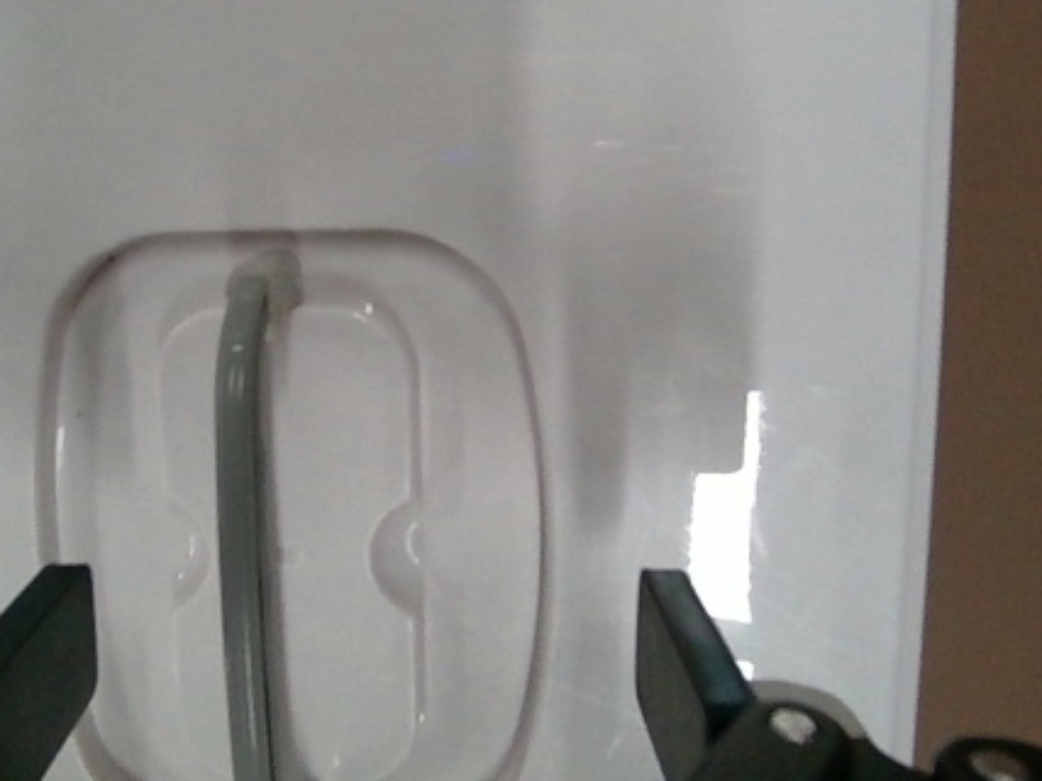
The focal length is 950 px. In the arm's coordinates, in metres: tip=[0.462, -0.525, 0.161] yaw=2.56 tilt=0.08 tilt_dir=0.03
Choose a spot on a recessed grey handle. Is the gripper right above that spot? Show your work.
Recessed grey handle: pixel (245, 545)
Where the gripper would land: (374, 585)
Error right in the image ≈ -0.024 m
Error up in the image ≈ 0.008 m
Image right, in the arm's axes = (cos(yaw), sin(yaw)) = (cos(2.56), sin(2.56)) = (-0.836, 0.549)
Image up, in the arm's axes = (-sin(yaw), cos(yaw)) = (-0.549, -0.836)
Move = error right * image right + error up * image up = -0.024 * (-0.836, 0.549) + 0.008 * (-0.549, -0.836) = (0.016, -0.020) m
Goal = tip + move = (0.462, -0.525) + (0.016, -0.020) = (0.478, -0.545) m
Distance to move = sqrt(0.016^2 + (-0.020)^2) = 0.026 m
Lined up (within 0.02 m)? 0.026 >= 0.02, so no
